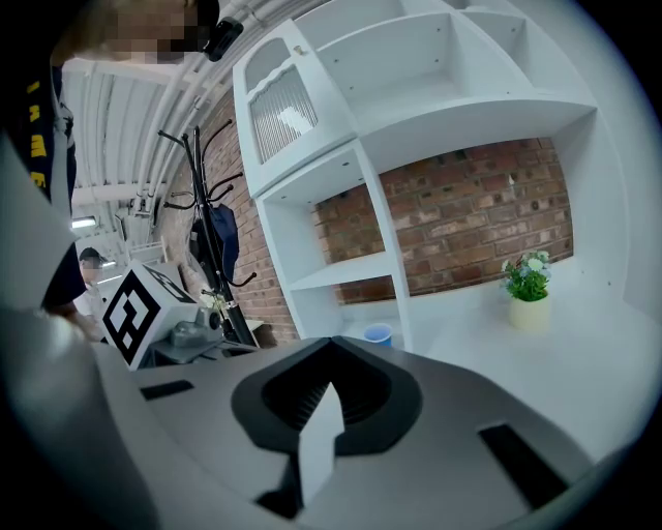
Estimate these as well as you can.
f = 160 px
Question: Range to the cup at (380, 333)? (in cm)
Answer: 36.9

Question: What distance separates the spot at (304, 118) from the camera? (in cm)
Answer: 26.3

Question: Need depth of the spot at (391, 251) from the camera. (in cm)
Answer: 26.2

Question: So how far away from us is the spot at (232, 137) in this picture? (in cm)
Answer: 77.3

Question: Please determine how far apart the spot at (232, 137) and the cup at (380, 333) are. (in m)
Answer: 1.349

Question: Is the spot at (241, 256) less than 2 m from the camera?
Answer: Yes.

